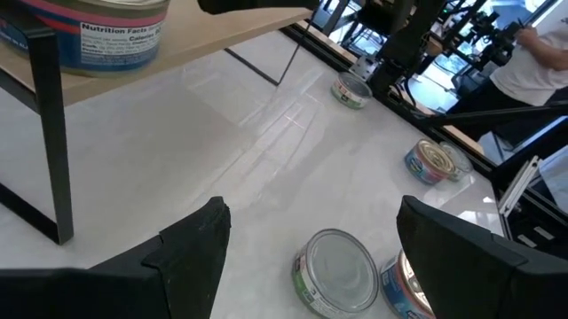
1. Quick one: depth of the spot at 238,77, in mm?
507 millimetres
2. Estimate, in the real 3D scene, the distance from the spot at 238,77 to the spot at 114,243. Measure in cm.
34.6 centimetres
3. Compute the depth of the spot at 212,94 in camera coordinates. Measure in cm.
44.2 centimetres
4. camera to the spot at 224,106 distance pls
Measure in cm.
43.5 centimetres
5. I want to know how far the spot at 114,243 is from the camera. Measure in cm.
24.7 centimetres
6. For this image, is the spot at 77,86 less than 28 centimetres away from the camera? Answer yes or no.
Yes
